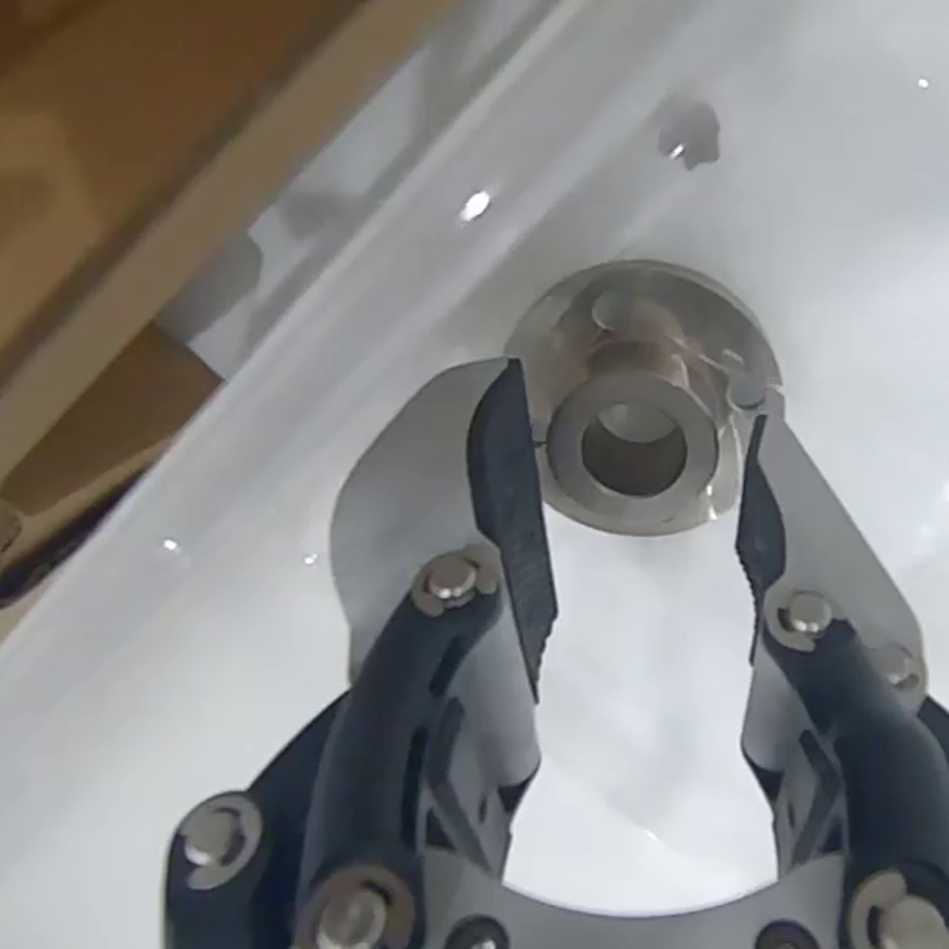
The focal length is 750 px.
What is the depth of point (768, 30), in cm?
14.1
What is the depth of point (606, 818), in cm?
22.9
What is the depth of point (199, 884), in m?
0.07
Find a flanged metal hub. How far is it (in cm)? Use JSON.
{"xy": [652, 375], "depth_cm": 13.1}
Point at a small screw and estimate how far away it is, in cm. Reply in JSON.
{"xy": [353, 920], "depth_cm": 6.0}
